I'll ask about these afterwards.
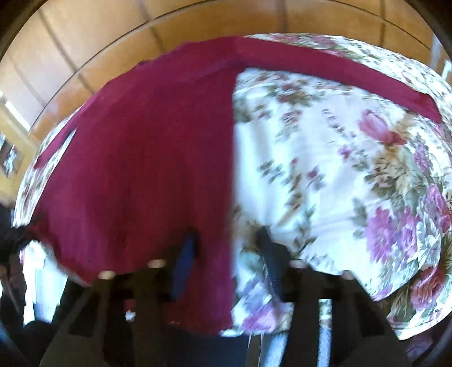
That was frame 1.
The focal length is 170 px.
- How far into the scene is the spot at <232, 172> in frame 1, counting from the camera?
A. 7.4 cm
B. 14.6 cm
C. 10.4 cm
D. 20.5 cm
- B
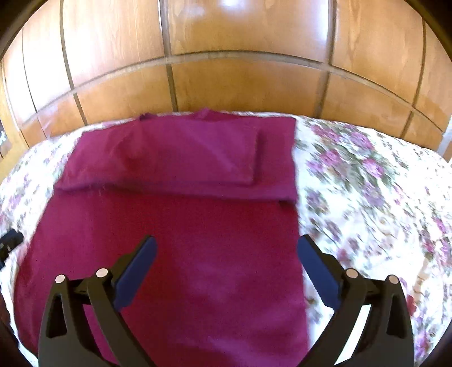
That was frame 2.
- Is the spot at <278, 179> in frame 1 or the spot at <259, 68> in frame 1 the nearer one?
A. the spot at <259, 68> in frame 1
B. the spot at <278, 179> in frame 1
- B
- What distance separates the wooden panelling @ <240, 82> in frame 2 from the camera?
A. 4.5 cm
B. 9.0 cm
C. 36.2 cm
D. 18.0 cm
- C
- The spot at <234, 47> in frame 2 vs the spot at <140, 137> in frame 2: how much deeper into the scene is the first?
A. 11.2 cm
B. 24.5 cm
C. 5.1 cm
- C
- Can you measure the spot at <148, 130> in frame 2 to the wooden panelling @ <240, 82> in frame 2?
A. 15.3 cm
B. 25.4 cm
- B
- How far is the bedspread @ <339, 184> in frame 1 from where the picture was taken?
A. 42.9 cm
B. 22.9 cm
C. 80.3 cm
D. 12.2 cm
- D
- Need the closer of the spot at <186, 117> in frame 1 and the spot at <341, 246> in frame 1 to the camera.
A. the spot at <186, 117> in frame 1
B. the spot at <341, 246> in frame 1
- B
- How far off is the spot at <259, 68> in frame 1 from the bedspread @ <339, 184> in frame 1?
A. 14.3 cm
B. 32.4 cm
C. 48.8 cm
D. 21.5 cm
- D
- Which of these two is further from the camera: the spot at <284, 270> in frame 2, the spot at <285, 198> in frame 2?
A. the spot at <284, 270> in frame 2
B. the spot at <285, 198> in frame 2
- B
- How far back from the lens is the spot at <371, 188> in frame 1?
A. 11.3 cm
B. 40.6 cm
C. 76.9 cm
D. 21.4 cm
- A
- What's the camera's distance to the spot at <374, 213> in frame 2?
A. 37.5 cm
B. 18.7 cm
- B
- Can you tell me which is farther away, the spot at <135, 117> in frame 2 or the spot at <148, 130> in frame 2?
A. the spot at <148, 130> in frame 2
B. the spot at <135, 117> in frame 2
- B
